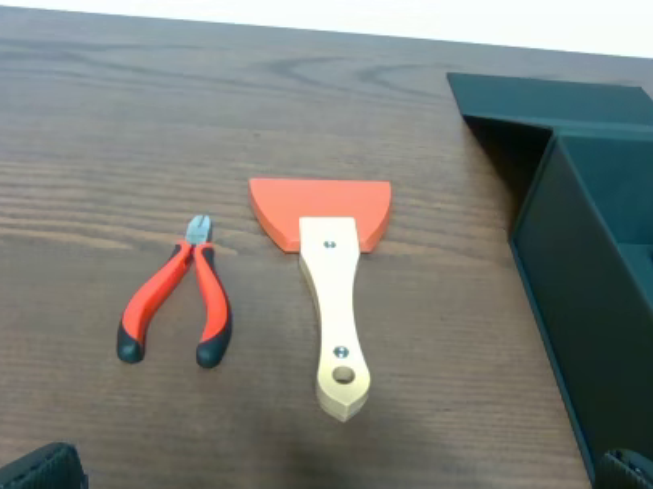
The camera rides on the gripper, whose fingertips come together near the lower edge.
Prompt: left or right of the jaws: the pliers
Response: Left.

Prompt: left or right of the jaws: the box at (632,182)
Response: Right.

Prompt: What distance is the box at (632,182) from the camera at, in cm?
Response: 30.9 cm.

